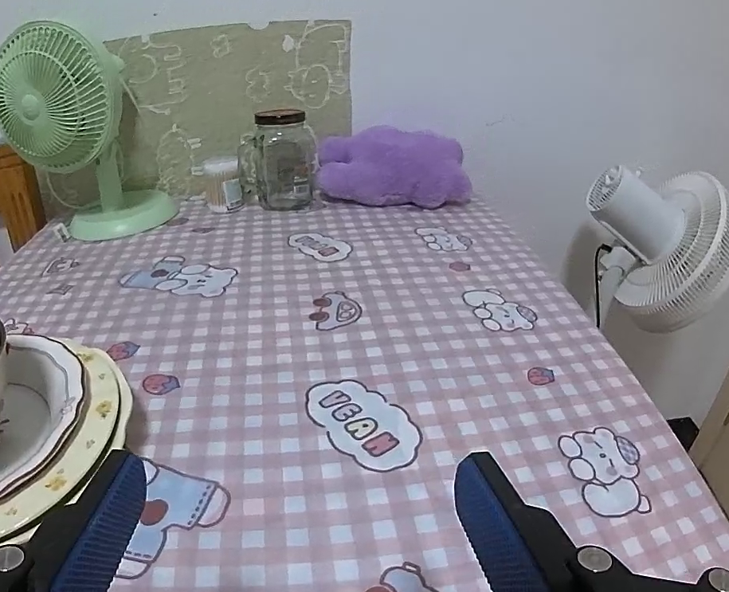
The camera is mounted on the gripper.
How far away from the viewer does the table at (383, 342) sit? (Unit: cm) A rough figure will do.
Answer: around 41 centimeters
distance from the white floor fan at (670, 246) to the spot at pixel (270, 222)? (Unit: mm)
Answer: around 615 millimeters
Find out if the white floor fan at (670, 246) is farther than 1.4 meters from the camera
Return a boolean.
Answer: false
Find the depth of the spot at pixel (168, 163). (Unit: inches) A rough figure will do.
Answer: around 29 inches
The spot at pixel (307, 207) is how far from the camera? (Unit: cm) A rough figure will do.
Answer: around 71 centimeters
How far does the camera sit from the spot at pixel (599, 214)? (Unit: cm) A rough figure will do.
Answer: around 70 centimeters
